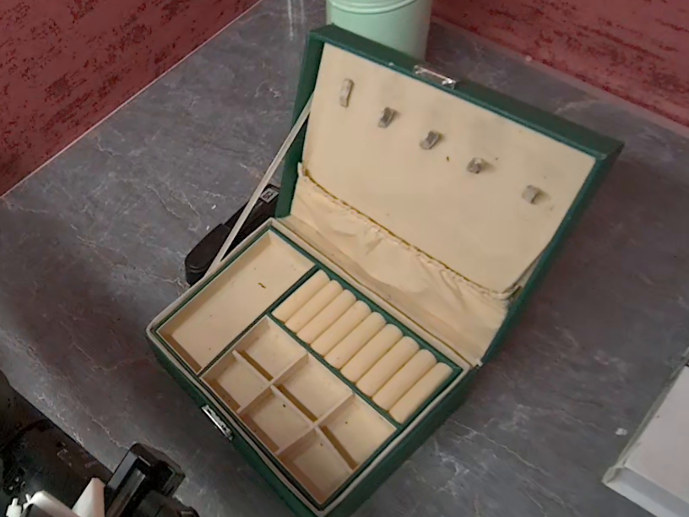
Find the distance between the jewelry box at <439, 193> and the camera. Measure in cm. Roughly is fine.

49 cm

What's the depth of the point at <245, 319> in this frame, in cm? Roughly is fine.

53 cm

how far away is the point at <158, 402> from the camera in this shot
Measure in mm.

528 mm

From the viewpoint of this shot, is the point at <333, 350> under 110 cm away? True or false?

true

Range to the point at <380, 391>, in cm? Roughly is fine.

49 cm

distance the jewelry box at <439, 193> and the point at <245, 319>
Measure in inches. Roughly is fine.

7 in

